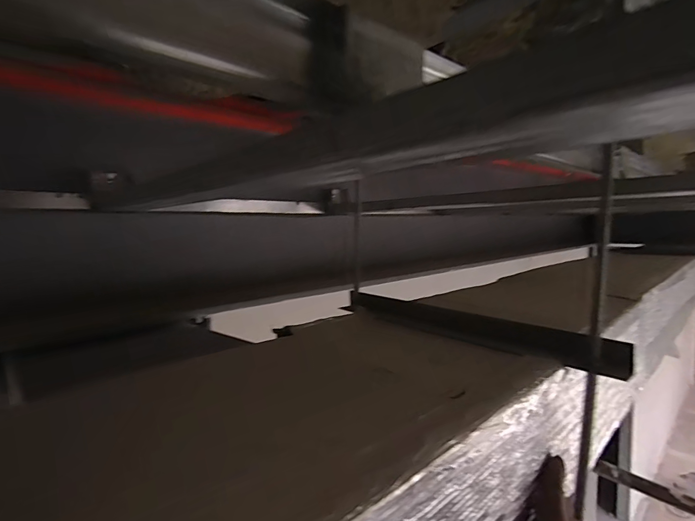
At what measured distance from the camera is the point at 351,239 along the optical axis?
49.7 cm

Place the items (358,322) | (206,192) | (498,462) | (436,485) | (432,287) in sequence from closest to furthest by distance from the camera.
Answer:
(436,485)
(498,462)
(358,322)
(206,192)
(432,287)

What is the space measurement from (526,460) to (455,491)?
0.337 ft

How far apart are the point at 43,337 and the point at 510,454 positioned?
2.280 ft

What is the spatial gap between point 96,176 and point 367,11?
42.1 centimetres

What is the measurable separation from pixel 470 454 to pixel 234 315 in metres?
0.443

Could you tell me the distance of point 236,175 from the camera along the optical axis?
25.04 inches

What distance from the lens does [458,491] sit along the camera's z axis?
0.655 ft

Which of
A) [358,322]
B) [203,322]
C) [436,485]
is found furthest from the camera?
[203,322]

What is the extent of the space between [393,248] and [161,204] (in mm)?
461

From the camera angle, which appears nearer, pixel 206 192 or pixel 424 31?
pixel 424 31

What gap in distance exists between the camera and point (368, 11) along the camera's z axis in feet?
1.071

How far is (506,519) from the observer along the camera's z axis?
250 millimetres

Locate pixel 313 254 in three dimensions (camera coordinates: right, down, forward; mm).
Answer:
(-60, -10, 666)

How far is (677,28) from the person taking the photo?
246 mm

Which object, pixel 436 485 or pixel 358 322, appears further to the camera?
pixel 358 322

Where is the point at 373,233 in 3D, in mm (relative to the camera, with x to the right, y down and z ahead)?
(58, -59, 824)

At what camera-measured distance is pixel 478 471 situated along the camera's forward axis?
21.5cm

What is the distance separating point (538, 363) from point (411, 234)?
1.700 ft

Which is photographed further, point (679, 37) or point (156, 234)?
point (156, 234)

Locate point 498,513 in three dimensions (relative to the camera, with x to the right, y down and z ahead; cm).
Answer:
(9.7, 16.2, 24.1)

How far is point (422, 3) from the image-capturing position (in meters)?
0.327

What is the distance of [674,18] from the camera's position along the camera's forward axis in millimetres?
245
